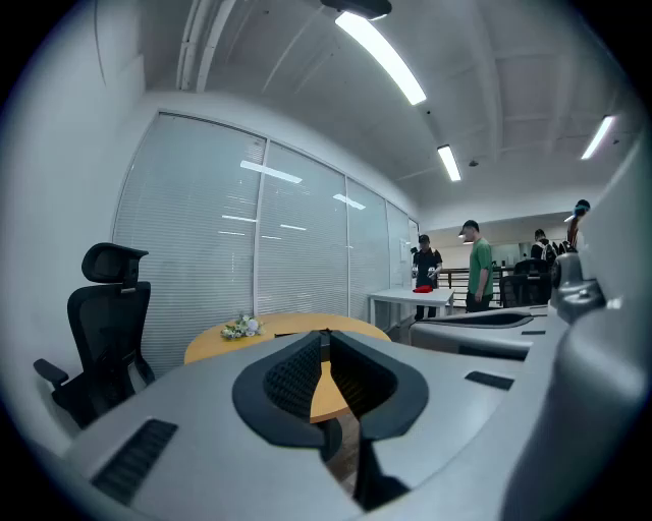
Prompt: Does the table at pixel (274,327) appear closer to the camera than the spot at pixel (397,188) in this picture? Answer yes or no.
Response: yes

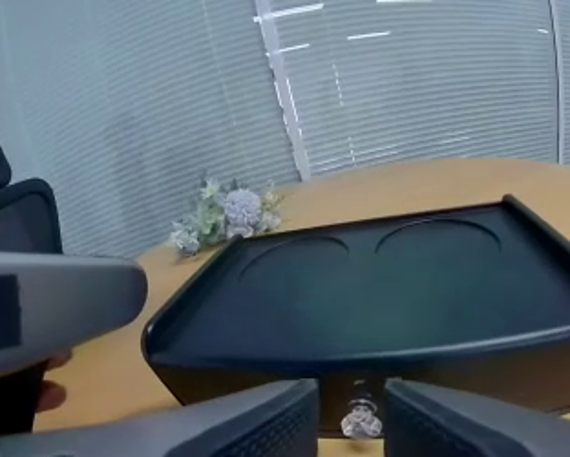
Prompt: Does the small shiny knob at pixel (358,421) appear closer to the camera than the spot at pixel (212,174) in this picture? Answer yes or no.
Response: yes

